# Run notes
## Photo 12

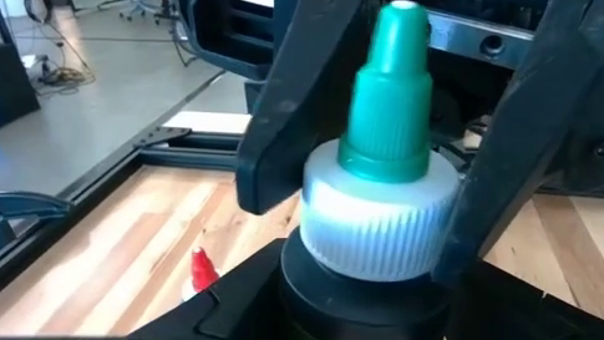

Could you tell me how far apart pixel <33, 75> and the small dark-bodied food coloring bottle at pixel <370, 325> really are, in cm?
437.5

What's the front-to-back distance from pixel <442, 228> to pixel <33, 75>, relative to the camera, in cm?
361.0

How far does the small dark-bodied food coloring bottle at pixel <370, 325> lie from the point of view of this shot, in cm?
7.2

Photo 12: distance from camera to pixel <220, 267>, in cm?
38.4

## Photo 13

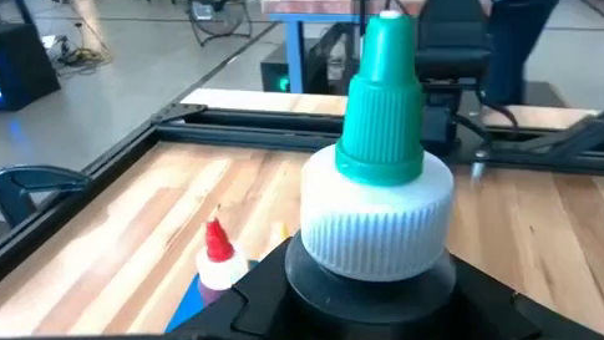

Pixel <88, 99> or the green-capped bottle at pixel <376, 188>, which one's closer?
green-capped bottle at pixel <376, 188>

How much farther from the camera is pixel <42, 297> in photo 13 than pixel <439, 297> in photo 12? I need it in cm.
26.9

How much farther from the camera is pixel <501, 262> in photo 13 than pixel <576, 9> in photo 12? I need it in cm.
26.3

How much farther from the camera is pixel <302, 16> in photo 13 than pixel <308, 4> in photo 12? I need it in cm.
136.0

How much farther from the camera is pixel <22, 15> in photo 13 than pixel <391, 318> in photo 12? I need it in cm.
334.1

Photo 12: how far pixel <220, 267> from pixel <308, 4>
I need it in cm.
33.2

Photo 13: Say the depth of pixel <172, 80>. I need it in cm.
338.0

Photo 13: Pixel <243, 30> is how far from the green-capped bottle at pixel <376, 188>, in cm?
461.4

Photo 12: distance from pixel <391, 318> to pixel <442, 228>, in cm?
1.9

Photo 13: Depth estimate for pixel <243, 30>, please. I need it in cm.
439.9

